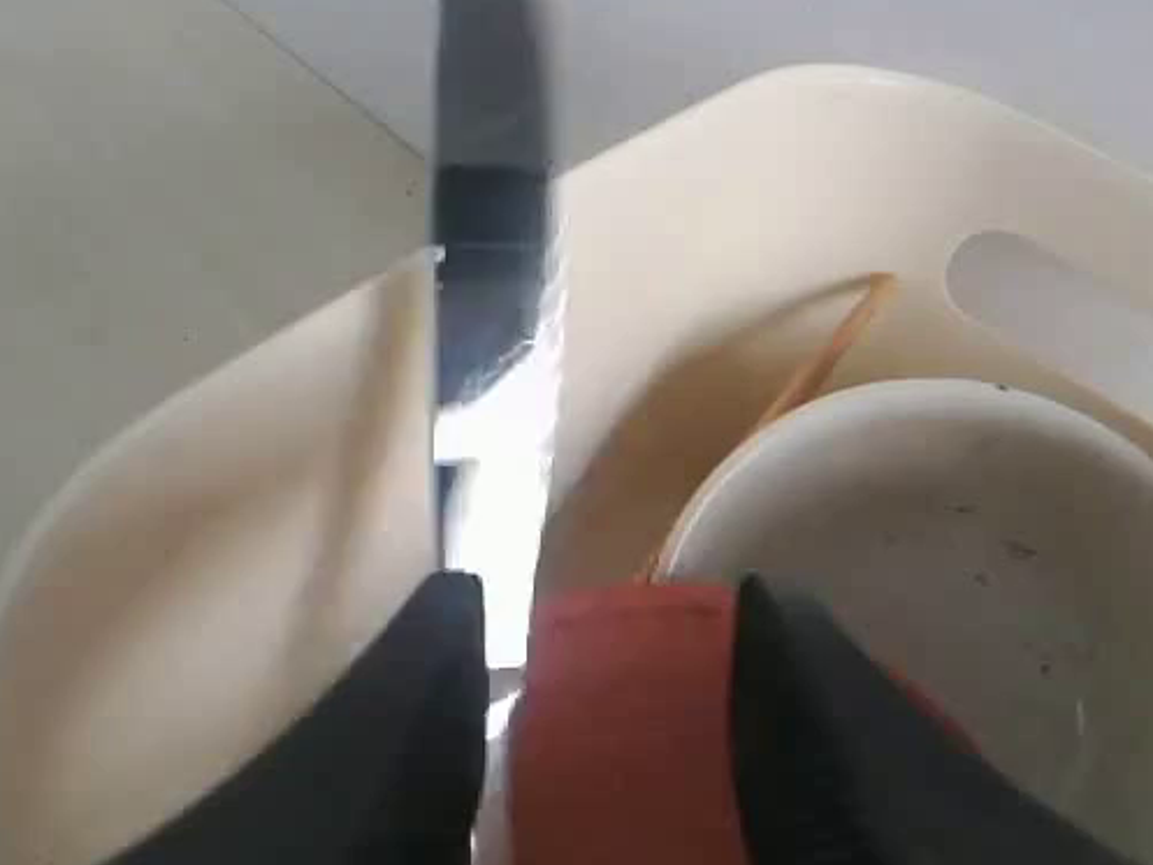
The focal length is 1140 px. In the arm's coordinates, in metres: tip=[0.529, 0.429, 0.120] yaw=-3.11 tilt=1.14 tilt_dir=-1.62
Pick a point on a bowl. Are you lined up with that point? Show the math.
Bowl: at (984, 613)
Going straight down, the gripper lands: below the picture
Gap right in the picture ≈ 0.115 m
Gap up in the picture ≈ 0.087 m
Picture right, in the arm's axes = (cos(yaw), sin(yaw)) = (cos(-3.11), sin(-3.11)) = (-1.000, -0.032)
Picture up, in the arm's axes = (-sin(yaw), cos(yaw)) = (0.032, -1.000)
Move = gap right * picture right + gap up * picture up = 0.115 * (-1.000, -0.032) + 0.087 * (0.032, -1.000) = (-0.112, -0.091) m
Target = tip + move = (0.529, 0.429) + (-0.112, -0.091) = (0.417, 0.338) m
Length of the move = sqrt((-0.112)^2 + (-0.091)^2) = 0.144 m
Lined up (within 0.02 m)? 0.144 >= 0.02, so no
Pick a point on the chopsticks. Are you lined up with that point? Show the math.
Chopsticks: at (817, 365)
Going straight down, the gripper lands: below the picture
Gap right in the picture ≈ 0.074 m
Gap up in the picture ≈ 0.143 m
Picture right, in the arm's axes = (cos(yaw), sin(yaw)) = (cos(-3.11), sin(-3.11)) = (-1.000, -0.032)
Picture up, in the arm's axes = (-sin(yaw), cos(yaw)) = (0.032, -1.000)
Move = gap right * picture right + gap up * picture up = 0.074 * (-1.000, -0.032) + 0.143 * (0.032, -1.000) = (-0.069, -0.145) m
Target = tip + move = (0.529, 0.429) + (-0.069, -0.145) = (0.460, 0.284) m
Length of the move = sqrt((-0.069)^2 + (-0.145)^2) = 0.161 m
Lined up (within 0.02 m)? 0.161 >= 0.02, so no
